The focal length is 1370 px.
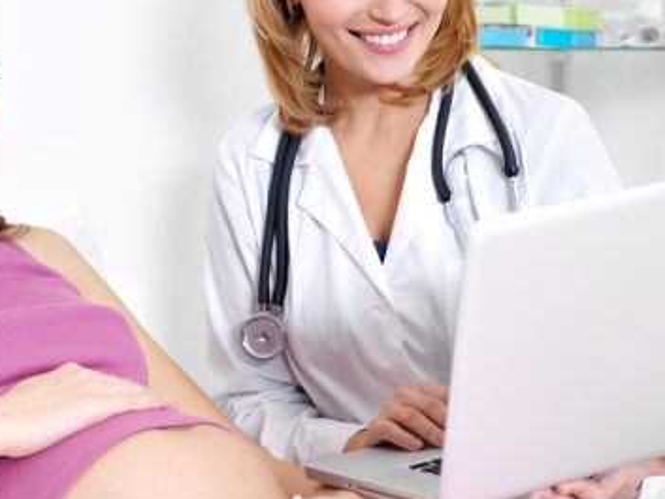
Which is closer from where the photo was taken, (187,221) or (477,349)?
(477,349)

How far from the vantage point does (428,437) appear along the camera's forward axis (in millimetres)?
1424

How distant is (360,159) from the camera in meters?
1.71

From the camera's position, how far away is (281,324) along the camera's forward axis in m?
1.66

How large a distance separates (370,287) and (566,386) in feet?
1.69

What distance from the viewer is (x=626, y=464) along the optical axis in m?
1.26

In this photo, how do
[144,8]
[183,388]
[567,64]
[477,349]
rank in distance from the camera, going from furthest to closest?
[567,64] → [144,8] → [183,388] → [477,349]

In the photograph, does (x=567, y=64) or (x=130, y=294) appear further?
(x=567, y=64)

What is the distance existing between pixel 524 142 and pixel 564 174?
0.20 feet

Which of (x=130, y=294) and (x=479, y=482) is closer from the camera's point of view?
(x=479, y=482)

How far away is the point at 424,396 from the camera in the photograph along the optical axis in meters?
1.44

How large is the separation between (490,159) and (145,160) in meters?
0.50

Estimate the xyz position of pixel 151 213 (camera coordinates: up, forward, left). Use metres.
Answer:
(0.05, 1.88, 0.25)

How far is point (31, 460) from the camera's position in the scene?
1.28 m

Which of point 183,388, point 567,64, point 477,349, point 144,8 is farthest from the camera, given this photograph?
point 567,64

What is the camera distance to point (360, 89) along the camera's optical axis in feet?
5.60

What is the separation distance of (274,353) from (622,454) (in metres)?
0.54

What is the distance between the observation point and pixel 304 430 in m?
1.64

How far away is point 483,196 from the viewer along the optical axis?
1.62 metres

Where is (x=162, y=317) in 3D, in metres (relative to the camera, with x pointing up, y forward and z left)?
(-0.10, 1.93, 0.24)

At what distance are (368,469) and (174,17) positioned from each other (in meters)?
0.79

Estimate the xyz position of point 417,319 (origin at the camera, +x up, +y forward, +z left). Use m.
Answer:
(-0.08, 1.63, -0.10)

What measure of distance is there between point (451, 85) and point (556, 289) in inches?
25.4
